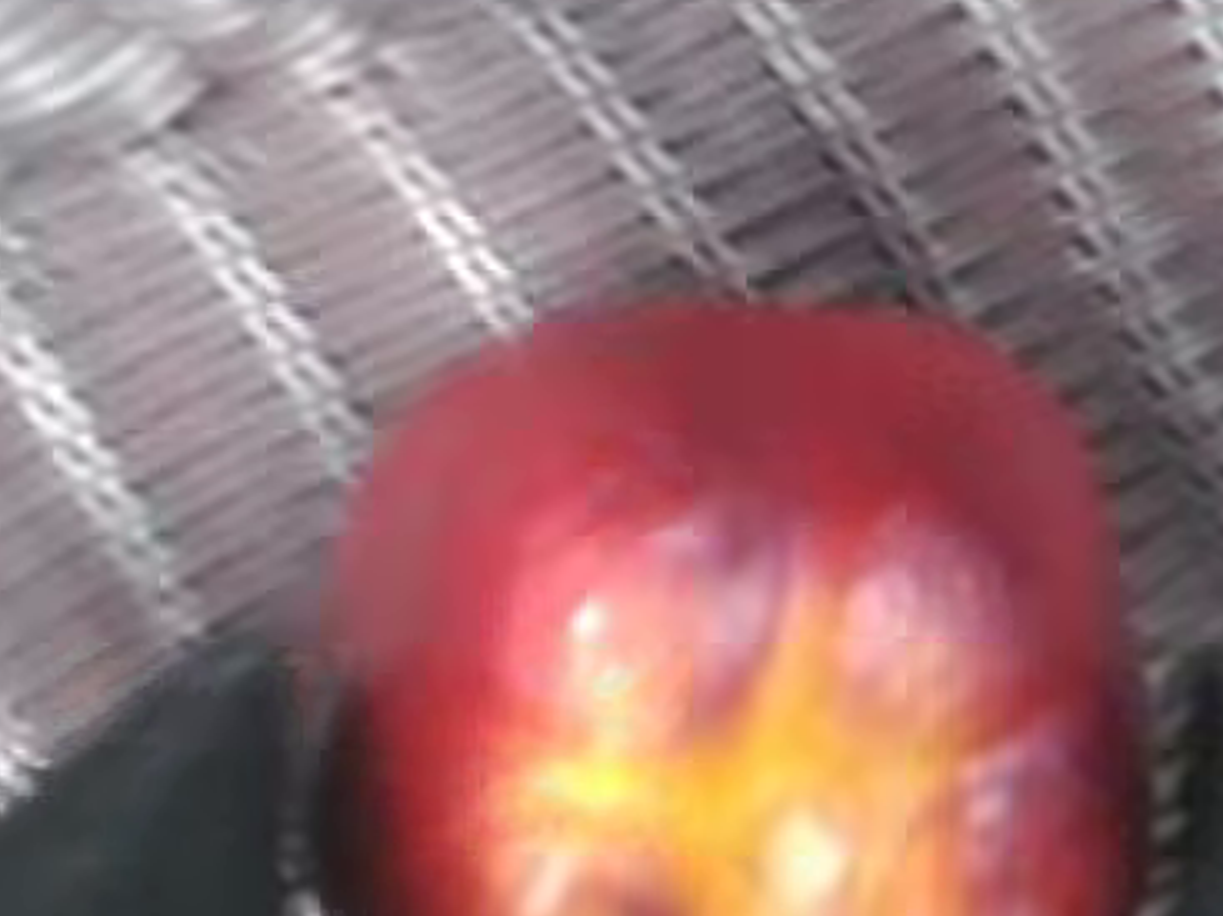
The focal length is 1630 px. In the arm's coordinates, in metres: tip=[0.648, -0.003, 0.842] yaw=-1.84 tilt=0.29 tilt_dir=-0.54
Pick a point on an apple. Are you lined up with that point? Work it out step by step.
Apple: at (738, 741)
Going straight down, the gripper lands at: (730, 805)
Offset right in the image: about -0.002 m
Offset up in the image: about 0.014 m
Image right, in the arm's axes = (cos(yaw), sin(yaw)) = (cos(-1.84), sin(-1.84)) = (-0.266, -0.964)
Image up, in the arm's axes = (-sin(yaw), cos(yaw)) = (0.964, -0.266)
Move = offset right * image right + offset up * image up = -0.002 * (-0.266, -0.964) + 0.014 * (0.964, -0.266) = (0.014, -0.002) m
New position = tip + move = (0.648, -0.003) + (0.014, -0.002) = (0.662, -0.005) m
Distance to move = sqrt(0.014^2 + (-0.002)^2) = 0.014 m
Lined up (within 0.02 m)? 0.014 < 0.02, so yes
